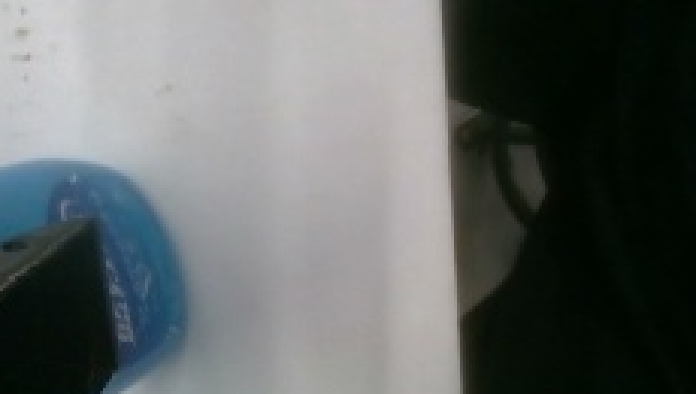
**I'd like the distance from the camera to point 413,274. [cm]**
28.8 centimeters

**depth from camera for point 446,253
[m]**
0.288 meters

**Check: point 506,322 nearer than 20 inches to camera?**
yep

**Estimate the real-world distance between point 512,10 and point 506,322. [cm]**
18.8 centimeters

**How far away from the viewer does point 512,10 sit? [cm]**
38.1 centimeters

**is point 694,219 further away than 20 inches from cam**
nope

